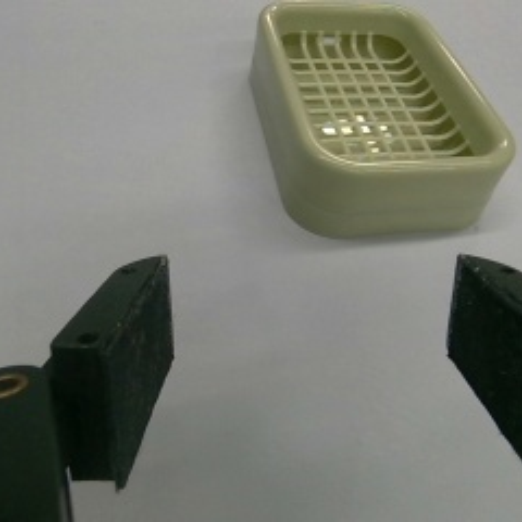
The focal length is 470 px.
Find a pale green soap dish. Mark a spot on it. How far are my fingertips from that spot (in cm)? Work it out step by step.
Where the fingertips would meet: pixel (303, 292), depth ≈ 11.4 cm
Pale green soap dish: pixel (379, 120), depth ≈ 20.7 cm
Forward = object depth - fingertip depth = 20.7 - 11.4 = 9.3 cm
Right of the fingertips ≈ 4.1 cm
Down from the fingertips ≈ -6.9 cm
Total distance = √(forward² + right² + down²) = √(9.3² + 4.1² + (-6.9)²) = 12.3 cm
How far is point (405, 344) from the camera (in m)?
0.156
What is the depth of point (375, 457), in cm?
13.3
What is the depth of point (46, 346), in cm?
14.4
